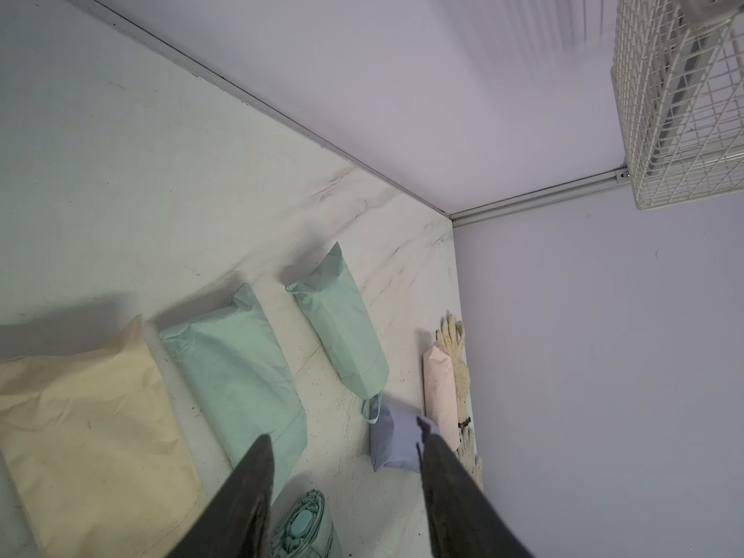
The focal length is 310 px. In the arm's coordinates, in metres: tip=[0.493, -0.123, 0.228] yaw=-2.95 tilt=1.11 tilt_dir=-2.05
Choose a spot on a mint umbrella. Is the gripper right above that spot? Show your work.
Mint umbrella: pixel (303, 526)
Spot straight below the gripper: (134, 415)
Gap right in the picture ≈ 0.164 m
Gap up in the picture ≈ -0.104 m
Picture right, in the arm's axes = (cos(yaw), sin(yaw)) = (cos(-2.95), sin(-2.95)) = (-0.982, -0.190)
Picture up, in the arm's axes = (-sin(yaw), cos(yaw)) = (0.190, -0.982)
Move = gap right · picture right + gap up · picture up = 0.164 · (-0.982, -0.190) + (-0.104) · (0.190, -0.982) = (-0.181, 0.071) m
Goal = tip + move = (0.493, -0.123) + (-0.181, 0.071) = (0.312, -0.052) m
Length of the move = √((-0.181)² + 0.071²) = 0.194 m
Lined up (within 0.02 m)? 0.194 ≥ 0.02, so no
